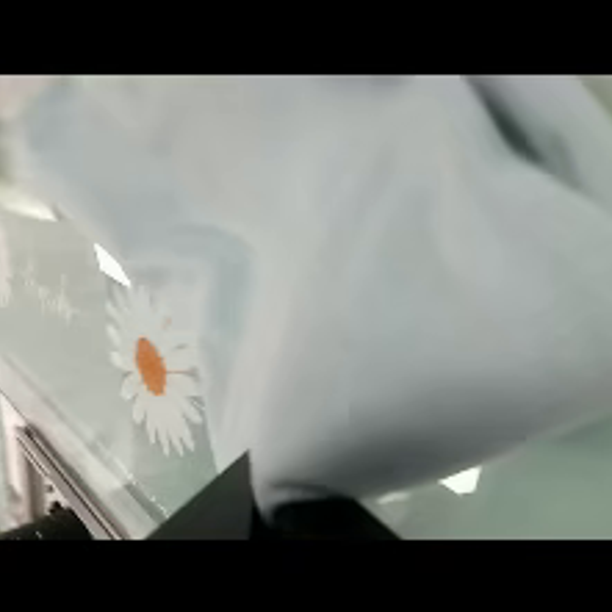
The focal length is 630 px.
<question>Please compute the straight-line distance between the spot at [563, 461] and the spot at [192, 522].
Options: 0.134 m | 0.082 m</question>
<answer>0.134 m</answer>
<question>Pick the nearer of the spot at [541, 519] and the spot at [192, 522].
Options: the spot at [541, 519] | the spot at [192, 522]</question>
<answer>the spot at [192, 522]</answer>
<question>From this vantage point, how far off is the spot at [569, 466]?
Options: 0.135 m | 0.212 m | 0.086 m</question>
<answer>0.212 m</answer>
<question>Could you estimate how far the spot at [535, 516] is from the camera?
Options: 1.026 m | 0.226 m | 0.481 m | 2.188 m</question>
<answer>0.226 m</answer>
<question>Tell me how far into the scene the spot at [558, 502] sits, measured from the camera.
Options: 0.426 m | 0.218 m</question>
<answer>0.218 m</answer>
